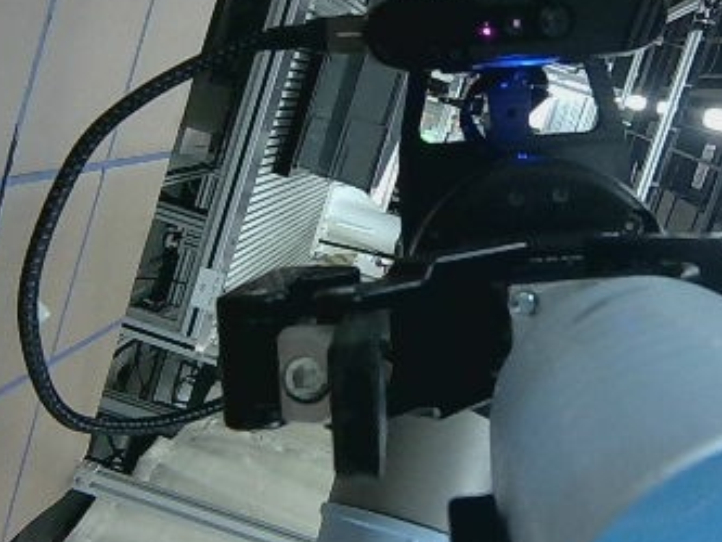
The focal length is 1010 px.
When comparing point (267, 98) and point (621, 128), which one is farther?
point (267, 98)

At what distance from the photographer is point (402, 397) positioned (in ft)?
0.702

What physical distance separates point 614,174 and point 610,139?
0.010 metres

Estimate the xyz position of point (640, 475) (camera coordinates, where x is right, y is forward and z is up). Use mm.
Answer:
(31, 113, -23)

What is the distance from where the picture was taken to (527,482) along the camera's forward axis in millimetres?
138

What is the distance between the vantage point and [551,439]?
0.140 metres

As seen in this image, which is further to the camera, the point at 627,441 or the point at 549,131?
the point at 549,131

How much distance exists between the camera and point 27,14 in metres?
0.843

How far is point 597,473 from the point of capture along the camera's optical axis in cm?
12.0

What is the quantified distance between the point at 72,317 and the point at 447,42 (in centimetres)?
101.4

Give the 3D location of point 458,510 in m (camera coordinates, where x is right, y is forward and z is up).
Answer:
(0.015, 0.154, -0.036)

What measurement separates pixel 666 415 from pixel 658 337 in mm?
30

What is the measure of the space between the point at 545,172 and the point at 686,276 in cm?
6.0

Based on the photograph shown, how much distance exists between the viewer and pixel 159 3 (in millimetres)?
1130

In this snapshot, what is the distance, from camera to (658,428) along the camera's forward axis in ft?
0.391

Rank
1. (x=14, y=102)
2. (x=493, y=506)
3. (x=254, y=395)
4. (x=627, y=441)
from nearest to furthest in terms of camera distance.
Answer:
(x=627, y=441)
(x=493, y=506)
(x=254, y=395)
(x=14, y=102)

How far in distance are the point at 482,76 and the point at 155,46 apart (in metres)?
0.940

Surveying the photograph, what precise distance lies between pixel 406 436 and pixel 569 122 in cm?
13.5

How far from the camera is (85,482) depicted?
57.94 inches

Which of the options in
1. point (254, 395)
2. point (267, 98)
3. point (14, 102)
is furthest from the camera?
point (267, 98)

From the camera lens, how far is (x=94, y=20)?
97.8cm

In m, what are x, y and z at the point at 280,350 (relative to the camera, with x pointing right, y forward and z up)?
(-0.015, 0.199, -0.015)
